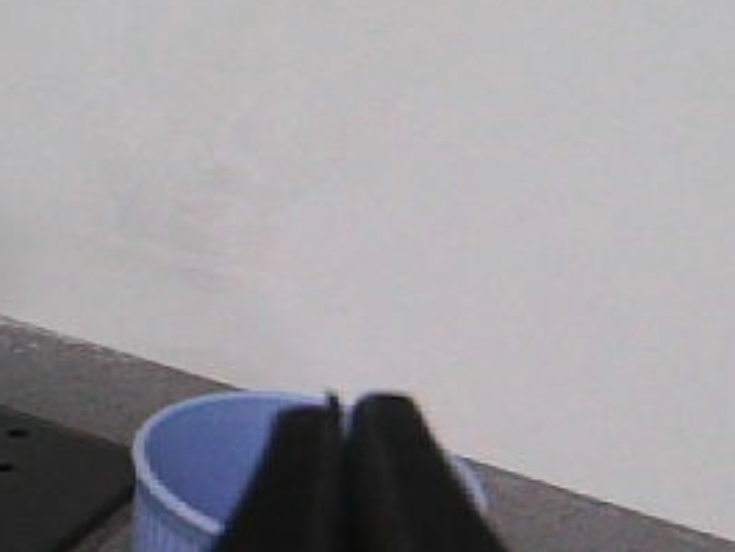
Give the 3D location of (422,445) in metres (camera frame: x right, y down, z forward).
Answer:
(0.004, 0.013, 0.104)

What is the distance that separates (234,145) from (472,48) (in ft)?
0.383

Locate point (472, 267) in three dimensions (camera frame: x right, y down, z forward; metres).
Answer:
(0.045, -0.004, 0.588)

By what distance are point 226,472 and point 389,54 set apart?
27.0 cm

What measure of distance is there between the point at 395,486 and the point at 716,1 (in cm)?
47.7

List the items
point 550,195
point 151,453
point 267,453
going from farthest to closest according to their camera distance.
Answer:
point 550,195 > point 151,453 > point 267,453

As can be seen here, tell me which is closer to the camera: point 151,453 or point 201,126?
point 151,453

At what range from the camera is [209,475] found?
35.1cm

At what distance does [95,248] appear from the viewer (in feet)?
2.088

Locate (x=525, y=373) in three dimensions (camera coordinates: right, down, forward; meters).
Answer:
(0.067, 0.041, 0.593)

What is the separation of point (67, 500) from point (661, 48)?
0.287 m

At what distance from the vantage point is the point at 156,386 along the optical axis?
2.013 ft

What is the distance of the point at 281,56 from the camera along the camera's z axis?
0.590 metres

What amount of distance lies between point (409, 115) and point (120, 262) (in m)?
0.156

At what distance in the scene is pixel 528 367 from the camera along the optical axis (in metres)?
0.592

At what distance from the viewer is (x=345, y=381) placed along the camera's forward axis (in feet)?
2.022

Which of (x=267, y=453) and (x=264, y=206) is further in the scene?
(x=264, y=206)

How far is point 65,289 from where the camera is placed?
646mm

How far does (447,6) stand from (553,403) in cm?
17.5

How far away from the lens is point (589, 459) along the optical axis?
0.596 meters

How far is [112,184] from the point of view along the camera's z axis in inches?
24.67

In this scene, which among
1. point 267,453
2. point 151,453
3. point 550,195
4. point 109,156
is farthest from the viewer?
point 109,156

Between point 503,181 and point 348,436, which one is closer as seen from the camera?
point 348,436
